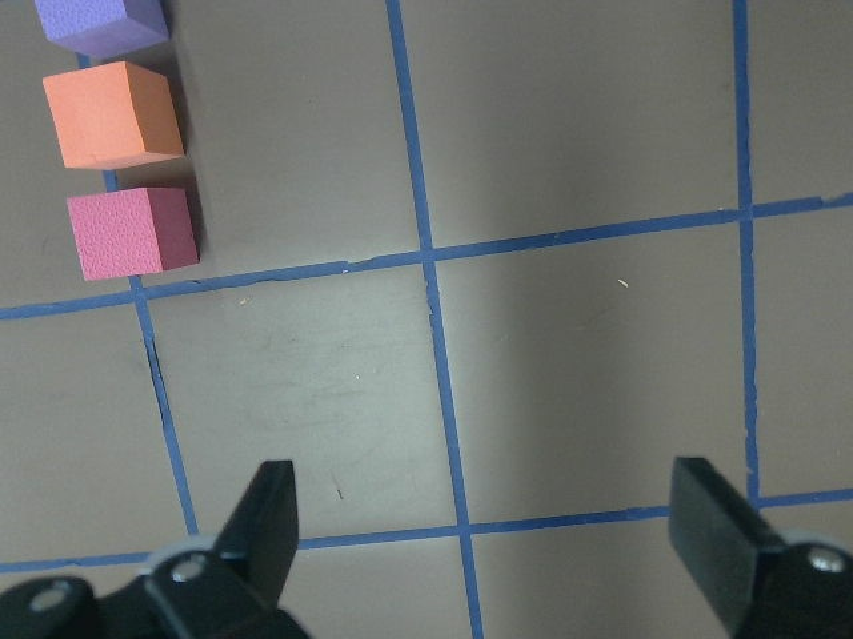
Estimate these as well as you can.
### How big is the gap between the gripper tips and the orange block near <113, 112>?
about 15.4 inches

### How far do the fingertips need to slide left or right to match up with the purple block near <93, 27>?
left 9.6 inches

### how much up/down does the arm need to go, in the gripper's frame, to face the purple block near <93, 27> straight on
up 6.9 inches

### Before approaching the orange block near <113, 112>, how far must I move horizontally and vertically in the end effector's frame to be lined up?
left 9.3 inches / up 4.7 inches

